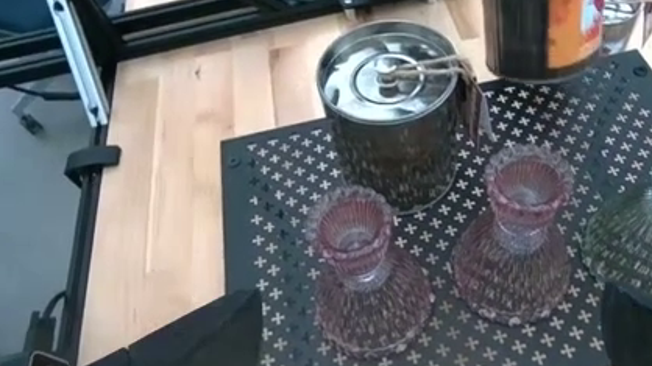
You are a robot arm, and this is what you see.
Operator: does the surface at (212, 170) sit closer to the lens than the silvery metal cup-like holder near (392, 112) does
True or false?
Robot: false
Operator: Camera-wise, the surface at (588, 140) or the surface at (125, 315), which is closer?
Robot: The surface at (588, 140) is nearer the lens.
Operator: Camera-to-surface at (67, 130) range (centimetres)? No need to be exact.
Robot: It's about 186 cm away.
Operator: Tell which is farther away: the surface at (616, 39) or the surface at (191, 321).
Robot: The surface at (616, 39) is deeper.
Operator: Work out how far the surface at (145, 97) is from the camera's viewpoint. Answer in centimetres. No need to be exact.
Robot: 65 cm from the camera.
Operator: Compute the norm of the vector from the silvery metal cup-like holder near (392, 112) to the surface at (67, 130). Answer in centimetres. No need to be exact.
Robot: approx 184 cm
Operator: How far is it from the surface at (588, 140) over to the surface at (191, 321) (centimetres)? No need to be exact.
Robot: approx 31 cm
